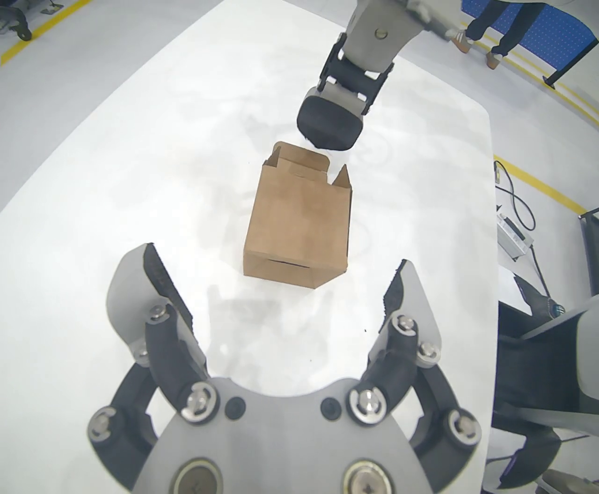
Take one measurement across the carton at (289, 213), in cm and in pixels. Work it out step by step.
Actual size ≈ 8.0 cm
Edges: (253, 206), (349, 225)
Apparent size = √((349 − 253)² + (225 − 206)²) = 98 px
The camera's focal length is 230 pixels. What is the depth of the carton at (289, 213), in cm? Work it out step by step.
Depth = focal length × actual size ÷ apparent size = 230 × 8.0 ÷ 98 = 18.8 cm
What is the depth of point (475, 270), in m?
0.306
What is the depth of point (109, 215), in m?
0.225
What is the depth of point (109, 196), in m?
0.232
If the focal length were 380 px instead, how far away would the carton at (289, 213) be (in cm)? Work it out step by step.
Depth = focal length × actual size ÷ apparent size = 380 × 8.0 ÷ 98 = 31.0 cm
